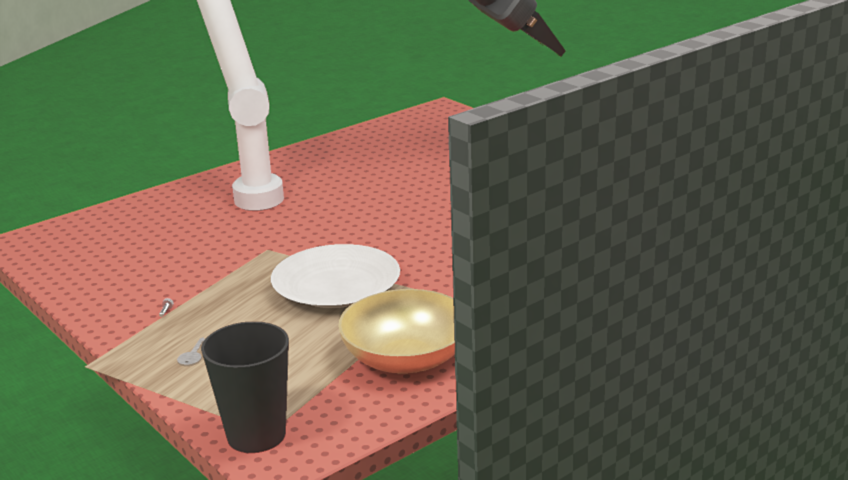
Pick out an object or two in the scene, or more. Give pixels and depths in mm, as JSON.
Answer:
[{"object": "bowl", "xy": [400, 330], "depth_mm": 1379}, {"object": "key", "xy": [191, 356], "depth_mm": 1352}]

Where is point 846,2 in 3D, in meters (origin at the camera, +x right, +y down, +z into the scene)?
(0.315, -0.177, 0.856)

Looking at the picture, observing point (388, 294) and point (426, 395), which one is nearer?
point (426, 395)

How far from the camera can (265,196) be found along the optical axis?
170.9 centimetres

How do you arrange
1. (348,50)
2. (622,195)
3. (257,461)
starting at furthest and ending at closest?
(348,50)
(257,461)
(622,195)

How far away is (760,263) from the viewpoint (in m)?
0.900

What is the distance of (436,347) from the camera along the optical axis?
134.7cm

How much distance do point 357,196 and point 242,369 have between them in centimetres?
66.6

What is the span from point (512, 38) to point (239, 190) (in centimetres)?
309.0

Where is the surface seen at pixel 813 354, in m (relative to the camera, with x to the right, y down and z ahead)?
(0.342, 0.101, 1.008)

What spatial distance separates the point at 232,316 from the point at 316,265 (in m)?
0.149

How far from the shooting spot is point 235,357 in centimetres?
120.5

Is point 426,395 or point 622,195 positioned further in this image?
point 426,395

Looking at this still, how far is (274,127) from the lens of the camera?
12.555 feet

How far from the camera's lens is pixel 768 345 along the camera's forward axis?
3.122ft

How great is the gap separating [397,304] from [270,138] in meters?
2.429

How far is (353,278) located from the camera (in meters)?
1.509

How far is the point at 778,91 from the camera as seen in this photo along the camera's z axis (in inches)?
32.97
